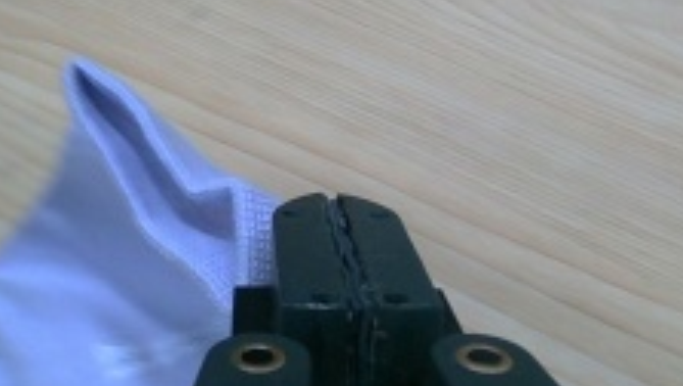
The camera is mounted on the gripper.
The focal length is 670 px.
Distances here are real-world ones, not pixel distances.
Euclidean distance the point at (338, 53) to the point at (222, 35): 2.0 in
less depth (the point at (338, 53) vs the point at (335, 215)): the point at (335, 215)
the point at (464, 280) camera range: 7.1 in
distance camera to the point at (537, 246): 7.3 in
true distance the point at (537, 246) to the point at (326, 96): 3.5 in
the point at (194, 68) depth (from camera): 9.9 in
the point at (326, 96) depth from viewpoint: 9.2 in
